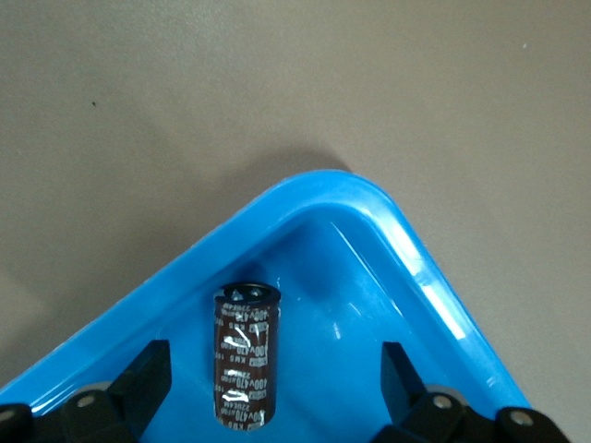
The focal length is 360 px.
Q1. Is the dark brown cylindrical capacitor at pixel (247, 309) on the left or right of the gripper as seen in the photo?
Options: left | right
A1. left

